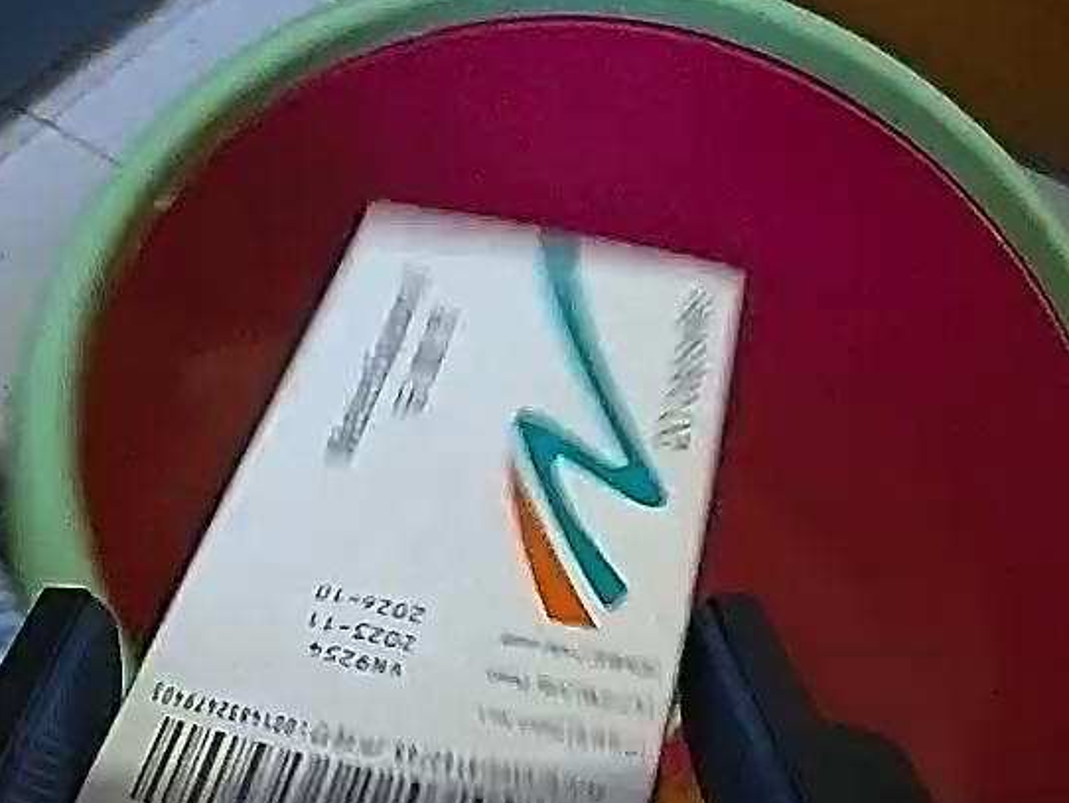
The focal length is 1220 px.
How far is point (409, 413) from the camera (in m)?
0.126
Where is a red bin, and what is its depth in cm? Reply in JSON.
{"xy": [933, 336], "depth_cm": 30.2}
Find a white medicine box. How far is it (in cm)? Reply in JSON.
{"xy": [440, 592], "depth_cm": 11.2}
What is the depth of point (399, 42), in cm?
27.7
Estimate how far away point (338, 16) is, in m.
0.264
